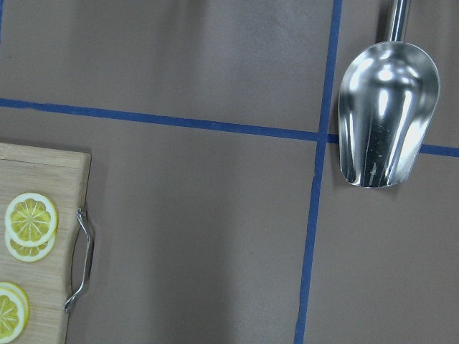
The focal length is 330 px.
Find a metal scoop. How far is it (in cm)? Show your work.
Location: (386, 115)
Opposite edges: (343, 77), (433, 113)
Size in pixels = √((433 - 343)² + (113 - 77)²) = 97 px
Physical size ≈ 9.6 cm
Distance from the camera = focal length · physical size / size in pixels = 330 · 9.6 / 97 = 32.7 cm
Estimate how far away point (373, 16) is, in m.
0.374
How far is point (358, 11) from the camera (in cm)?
37.5
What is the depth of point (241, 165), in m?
0.375
